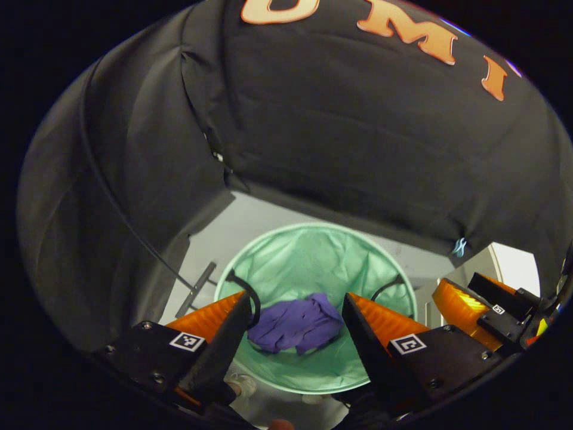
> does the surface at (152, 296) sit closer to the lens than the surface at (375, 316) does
nope
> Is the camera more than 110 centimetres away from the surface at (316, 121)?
nope
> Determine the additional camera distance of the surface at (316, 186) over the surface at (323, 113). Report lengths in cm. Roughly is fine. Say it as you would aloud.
twenty-nine centimetres
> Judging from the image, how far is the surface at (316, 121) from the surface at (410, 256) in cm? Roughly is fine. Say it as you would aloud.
ninety centimetres
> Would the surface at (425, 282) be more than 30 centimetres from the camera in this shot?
yep
